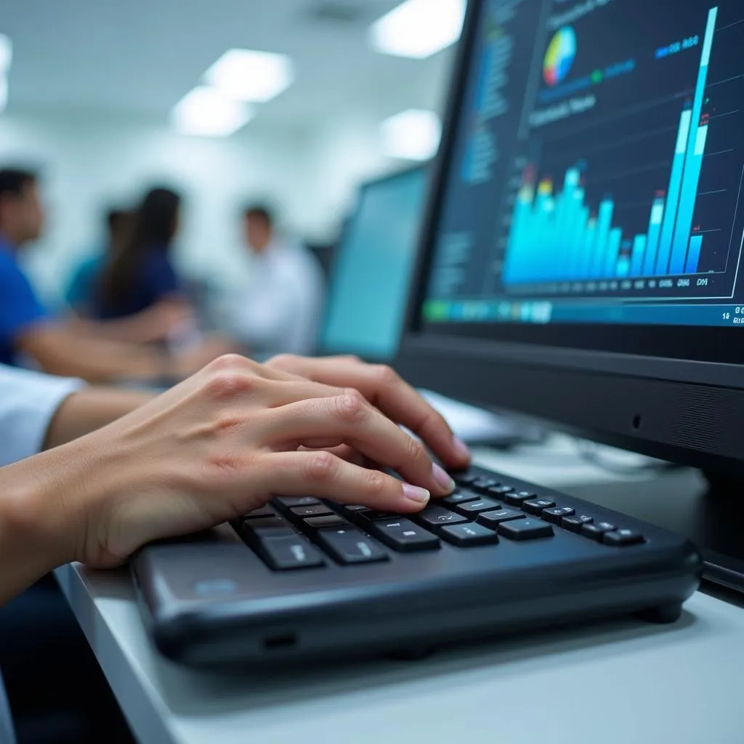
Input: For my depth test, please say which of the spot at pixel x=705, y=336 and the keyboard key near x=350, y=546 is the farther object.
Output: the spot at pixel x=705, y=336
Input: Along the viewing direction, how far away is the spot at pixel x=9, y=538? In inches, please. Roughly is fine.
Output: around 16 inches
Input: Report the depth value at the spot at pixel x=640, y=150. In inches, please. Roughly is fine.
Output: around 19 inches
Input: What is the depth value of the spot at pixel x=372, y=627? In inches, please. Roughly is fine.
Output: around 14 inches
